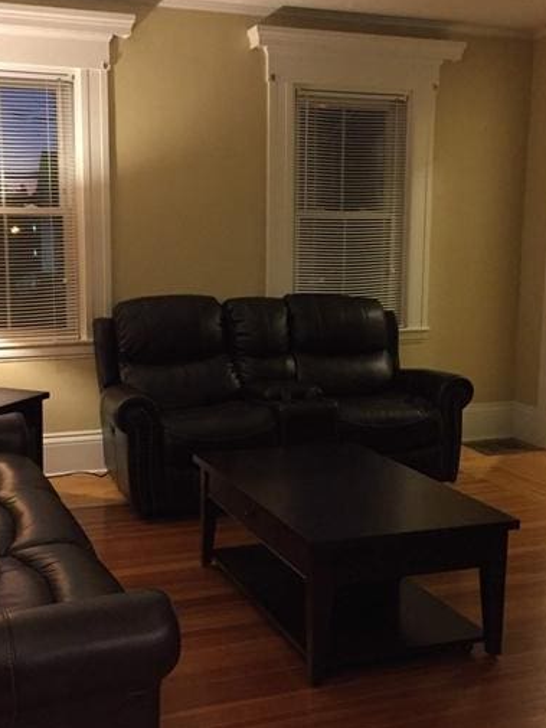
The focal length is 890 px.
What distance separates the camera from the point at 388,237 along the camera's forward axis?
5.61 meters

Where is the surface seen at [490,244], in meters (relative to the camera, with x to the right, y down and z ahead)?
(1.41, -0.78, 5.87)

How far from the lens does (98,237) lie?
4.86 metres

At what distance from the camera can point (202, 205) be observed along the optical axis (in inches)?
200

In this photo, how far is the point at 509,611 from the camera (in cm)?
329

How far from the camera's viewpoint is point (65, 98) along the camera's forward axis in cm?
475

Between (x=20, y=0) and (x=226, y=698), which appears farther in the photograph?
(x=20, y=0)

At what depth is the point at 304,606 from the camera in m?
3.07

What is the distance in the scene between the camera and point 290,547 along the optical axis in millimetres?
2777

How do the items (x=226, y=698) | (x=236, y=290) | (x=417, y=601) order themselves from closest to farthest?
1. (x=226, y=698)
2. (x=417, y=601)
3. (x=236, y=290)

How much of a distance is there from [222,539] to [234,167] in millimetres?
2208

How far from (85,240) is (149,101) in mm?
836

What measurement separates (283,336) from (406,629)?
7.70 feet

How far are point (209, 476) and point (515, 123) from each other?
352 centimetres

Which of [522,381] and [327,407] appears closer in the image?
[327,407]

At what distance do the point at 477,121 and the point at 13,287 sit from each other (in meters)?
3.06

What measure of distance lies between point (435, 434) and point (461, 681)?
2.05 m

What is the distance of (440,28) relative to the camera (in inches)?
216

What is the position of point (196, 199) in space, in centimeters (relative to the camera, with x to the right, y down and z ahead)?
(-43, -93, 506)

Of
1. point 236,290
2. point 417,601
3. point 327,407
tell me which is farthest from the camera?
point 236,290

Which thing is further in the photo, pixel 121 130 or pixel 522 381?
pixel 522 381

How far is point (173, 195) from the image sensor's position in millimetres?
5014

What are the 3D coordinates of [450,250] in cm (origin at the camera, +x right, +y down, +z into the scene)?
(114, -73, 578)
